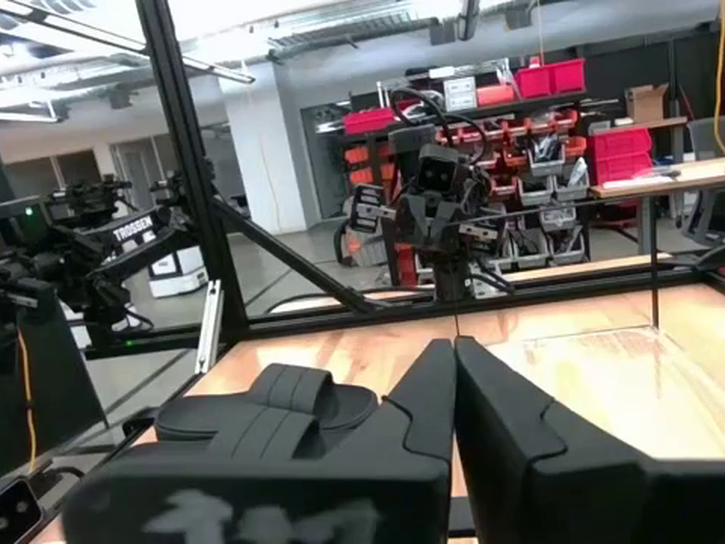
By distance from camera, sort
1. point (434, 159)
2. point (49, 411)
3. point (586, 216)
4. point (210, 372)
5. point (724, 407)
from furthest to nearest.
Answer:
point (49, 411) → point (586, 216) → point (210, 372) → point (434, 159) → point (724, 407)

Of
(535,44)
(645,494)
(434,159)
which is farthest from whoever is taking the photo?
(535,44)

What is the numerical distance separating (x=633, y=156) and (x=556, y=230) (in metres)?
0.552

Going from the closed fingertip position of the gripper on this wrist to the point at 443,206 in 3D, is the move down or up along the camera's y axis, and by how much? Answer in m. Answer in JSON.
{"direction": "up", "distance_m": 0.095}

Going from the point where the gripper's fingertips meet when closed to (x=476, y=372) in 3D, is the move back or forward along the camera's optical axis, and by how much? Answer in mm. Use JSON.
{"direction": "back", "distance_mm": 24}

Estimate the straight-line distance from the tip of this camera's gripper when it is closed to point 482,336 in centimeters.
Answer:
55.8

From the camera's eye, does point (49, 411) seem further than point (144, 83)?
No

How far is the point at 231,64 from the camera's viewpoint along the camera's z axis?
5.357 meters

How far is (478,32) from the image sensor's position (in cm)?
479.6

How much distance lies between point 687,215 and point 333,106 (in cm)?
374.0

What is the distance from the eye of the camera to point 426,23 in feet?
16.046

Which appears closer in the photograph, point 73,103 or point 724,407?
point 724,407

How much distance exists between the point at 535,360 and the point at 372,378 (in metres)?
0.208

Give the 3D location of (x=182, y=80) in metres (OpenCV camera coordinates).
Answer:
(-0.262, -0.279, 0.739)

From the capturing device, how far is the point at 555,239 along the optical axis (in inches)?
87.35

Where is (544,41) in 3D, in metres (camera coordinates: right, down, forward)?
(1.768, -2.237, 4.622)

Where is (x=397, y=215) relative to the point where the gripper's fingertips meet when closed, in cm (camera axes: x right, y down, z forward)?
(2.2, -8.4, 45.7)

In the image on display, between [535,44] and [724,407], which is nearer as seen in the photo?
[724,407]

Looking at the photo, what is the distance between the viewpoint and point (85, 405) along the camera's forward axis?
255.3 centimetres

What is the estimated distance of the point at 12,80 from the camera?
4.829 meters

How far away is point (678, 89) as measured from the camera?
4285 millimetres

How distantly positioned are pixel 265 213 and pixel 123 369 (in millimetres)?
2614

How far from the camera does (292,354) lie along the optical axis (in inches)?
28.37

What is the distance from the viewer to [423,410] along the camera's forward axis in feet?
0.229

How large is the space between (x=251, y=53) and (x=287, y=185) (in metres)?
1.378

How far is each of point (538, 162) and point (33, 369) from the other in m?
2.498

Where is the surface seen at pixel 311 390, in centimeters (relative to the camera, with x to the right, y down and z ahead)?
(-4.5, 10.8, 45.1)
